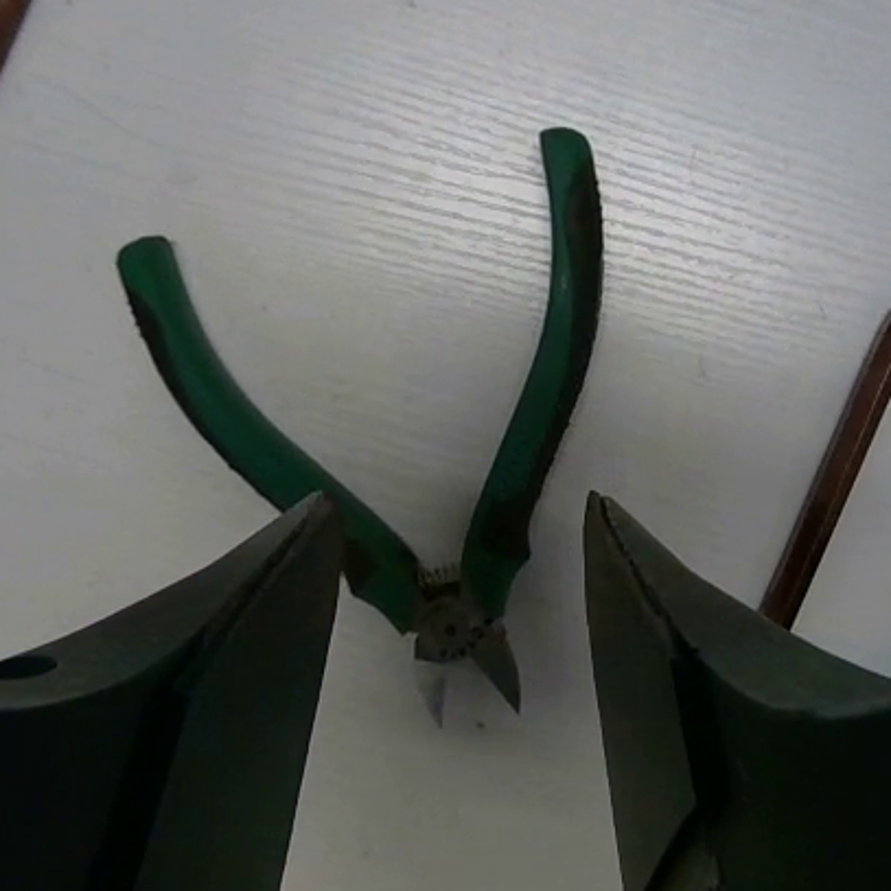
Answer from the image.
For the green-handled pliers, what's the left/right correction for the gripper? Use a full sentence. The off-center distance of the green-handled pliers from the gripper centerline is 6 mm left.
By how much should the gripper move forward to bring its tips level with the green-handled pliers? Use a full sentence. The green-handled pliers lies ahead of the gripper tips, along the gripper axis, by 21 mm.
